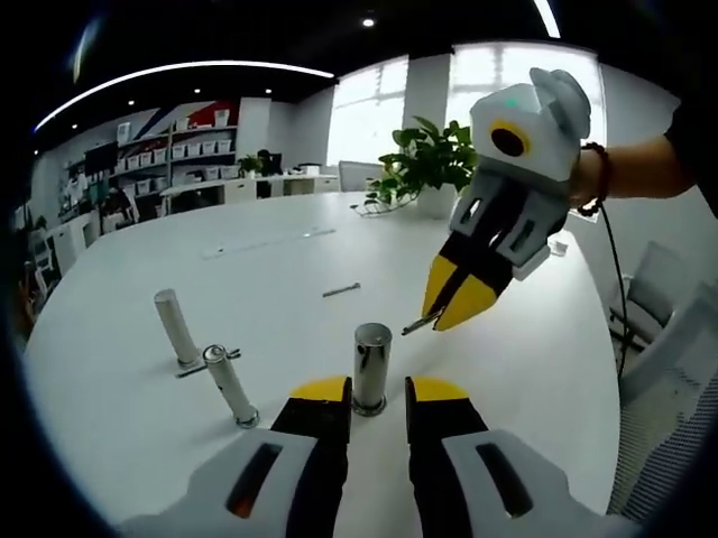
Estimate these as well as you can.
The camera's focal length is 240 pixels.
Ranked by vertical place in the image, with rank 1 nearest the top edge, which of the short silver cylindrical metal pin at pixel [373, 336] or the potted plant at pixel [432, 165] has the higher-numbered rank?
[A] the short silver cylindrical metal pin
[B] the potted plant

[A]

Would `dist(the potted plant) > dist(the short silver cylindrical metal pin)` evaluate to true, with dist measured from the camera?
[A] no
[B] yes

[B]

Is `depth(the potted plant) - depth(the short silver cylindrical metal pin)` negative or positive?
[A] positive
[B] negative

[A]

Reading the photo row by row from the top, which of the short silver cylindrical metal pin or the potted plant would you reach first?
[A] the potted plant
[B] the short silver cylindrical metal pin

[A]

